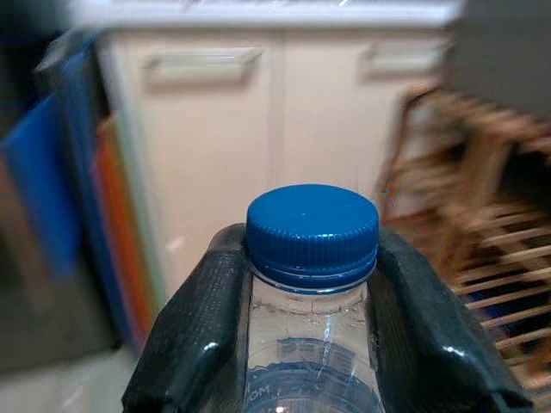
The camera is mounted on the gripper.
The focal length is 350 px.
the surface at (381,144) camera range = 0.882 m
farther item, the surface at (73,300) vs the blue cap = the surface at (73,300)
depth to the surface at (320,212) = 0.074 m
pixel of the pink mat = not found
